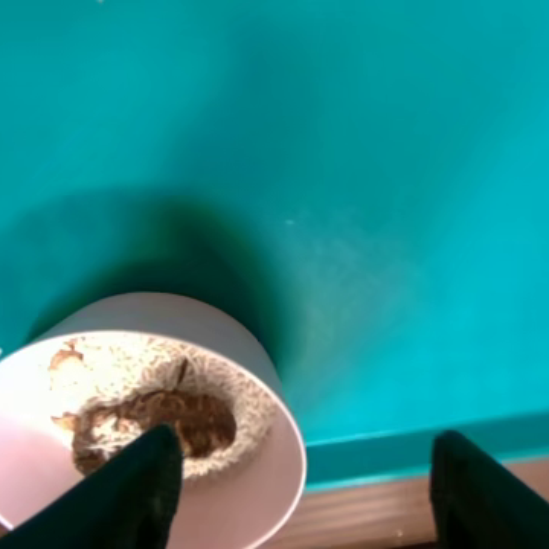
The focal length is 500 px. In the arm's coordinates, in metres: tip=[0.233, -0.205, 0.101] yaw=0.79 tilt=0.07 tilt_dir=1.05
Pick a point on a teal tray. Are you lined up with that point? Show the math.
Teal tray: pixel (417, 176)
Spot straight below the gripper: (287, 249)
Error right in the image ≈ 0.046 m
Error up in the image ≈ 0.029 m
Image right, in the arm's axes = (cos(yaw), sin(yaw)) = (cos(0.79), sin(0.79)) = (0.704, 0.710)
Image up, in the arm's axes = (-sin(yaw), cos(yaw)) = (-0.710, 0.704)
Move = error right × image right + error up × image up = 0.046 × (0.704, 0.710) + 0.029 × (-0.710, 0.704) = (0.012, 0.053) m
Target = tip + move = (0.233, -0.205) + (0.012, 0.053) = (0.245, -0.152) m
Distance to move = √(0.012² + 0.053²) = 0.054 m
Lined up (within 0.02 m)? 0.054 ≥ 0.02, so no
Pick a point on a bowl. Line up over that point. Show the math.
Bowl: pixel (237, 505)
Spot straight below the gripper: (287, 249)
Error right in the image ≈ -0.023 m
Error up in the image ≈ -0.102 m
Image right, in the arm's axes = (cos(yaw), sin(yaw)) = (cos(0.79), sin(0.79)) = (0.704, 0.710)
Image up, in the arm's axes = (-sin(yaw), cos(yaw)) = (-0.710, 0.704)
Move = error right × image right + error up × image up = -0.023 × (0.704, 0.710) + (-0.102) × (-0.710, 0.704) = (0.056, -0.088) m
Target = tip + move = (0.233, -0.205) + (0.056, -0.088) = (0.289, -0.293) m
Distance to move = √(0.056² + (-0.088)²) = 0.104 m
Lined up already (within 0.02 m)? 0.104 ≥ 0.02, so no
